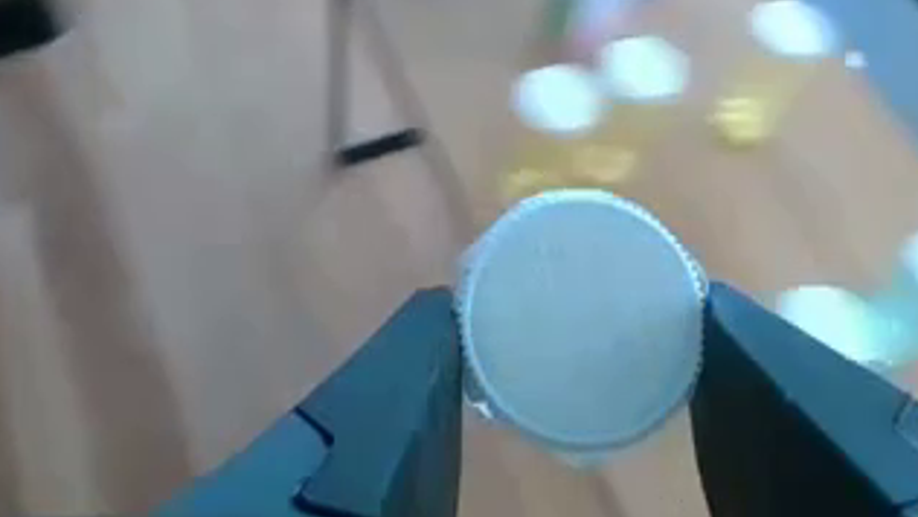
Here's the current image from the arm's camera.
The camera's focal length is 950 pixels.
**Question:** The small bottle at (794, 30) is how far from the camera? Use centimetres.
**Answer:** ~34.4 cm.

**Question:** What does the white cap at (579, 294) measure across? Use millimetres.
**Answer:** ~25 mm.

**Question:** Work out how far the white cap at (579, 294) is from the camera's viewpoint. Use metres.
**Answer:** ~0.098 m.

